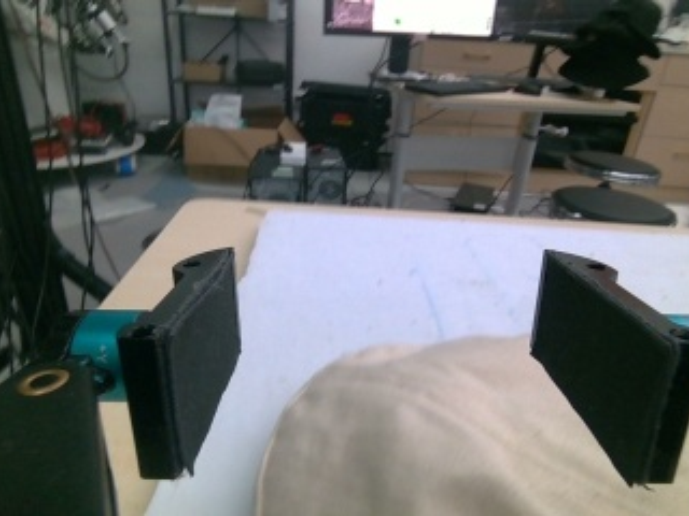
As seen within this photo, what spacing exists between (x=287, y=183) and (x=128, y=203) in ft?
3.375

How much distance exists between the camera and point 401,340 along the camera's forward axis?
279 millimetres

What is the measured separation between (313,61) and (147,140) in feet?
3.766

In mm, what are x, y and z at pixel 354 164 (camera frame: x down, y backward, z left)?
(-578, -2886, -58)

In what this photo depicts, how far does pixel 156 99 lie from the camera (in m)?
2.871

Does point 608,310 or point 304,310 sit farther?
point 304,310

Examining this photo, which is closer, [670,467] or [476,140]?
[670,467]

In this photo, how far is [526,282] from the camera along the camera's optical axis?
0.356m

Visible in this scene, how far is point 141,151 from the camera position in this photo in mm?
2825

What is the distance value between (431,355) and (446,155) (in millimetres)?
1915

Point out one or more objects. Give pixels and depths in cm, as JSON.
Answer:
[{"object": "cap", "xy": [468, 428], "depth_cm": 14.8}]

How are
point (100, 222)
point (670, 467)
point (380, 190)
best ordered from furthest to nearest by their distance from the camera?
1. point (380, 190)
2. point (100, 222)
3. point (670, 467)

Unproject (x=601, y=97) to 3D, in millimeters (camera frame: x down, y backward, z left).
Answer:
(-574, -1664, -919)

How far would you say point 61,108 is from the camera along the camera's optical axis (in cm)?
243.7

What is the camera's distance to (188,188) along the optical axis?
94.09 inches

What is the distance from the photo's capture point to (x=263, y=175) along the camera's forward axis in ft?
5.050

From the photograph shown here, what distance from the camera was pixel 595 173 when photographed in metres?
1.641

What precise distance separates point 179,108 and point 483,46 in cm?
180.8
